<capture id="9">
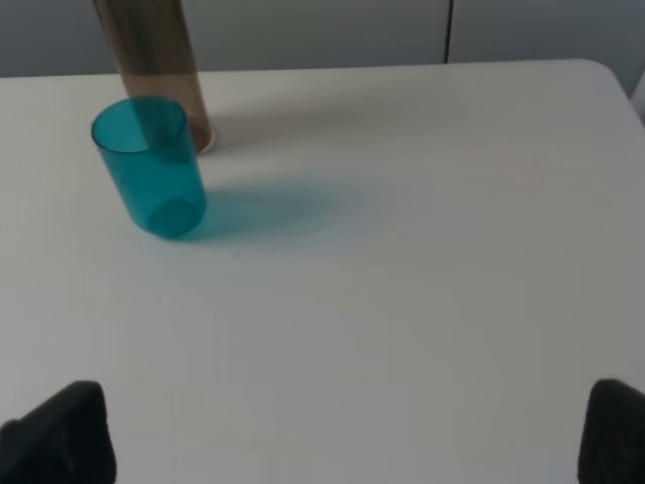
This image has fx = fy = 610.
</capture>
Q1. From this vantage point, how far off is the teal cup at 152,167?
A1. 42.4 centimeters, roughly.

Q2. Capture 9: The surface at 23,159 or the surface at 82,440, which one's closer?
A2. The surface at 82,440 is nearer the lens.

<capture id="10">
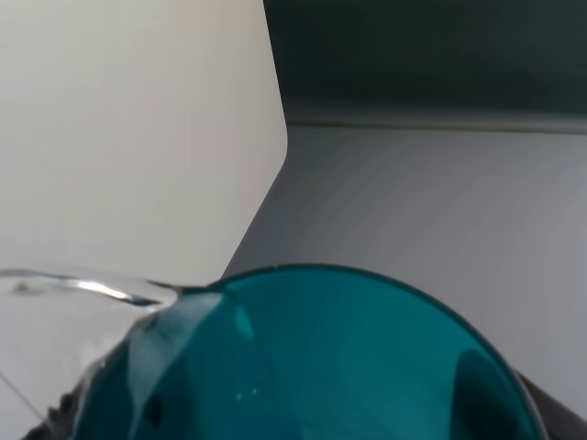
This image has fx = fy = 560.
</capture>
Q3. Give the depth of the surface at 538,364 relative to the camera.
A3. Close to 45.4 centimeters.

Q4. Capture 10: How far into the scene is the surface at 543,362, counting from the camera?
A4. Looks like 45.3 centimeters.

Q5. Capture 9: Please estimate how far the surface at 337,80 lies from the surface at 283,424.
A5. Close to 37.1 centimeters.

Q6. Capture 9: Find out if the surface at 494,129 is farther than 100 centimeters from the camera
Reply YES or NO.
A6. NO

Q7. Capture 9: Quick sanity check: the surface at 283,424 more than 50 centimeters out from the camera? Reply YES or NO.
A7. NO

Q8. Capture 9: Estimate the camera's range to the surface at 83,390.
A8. 11.0 centimeters, roughly.

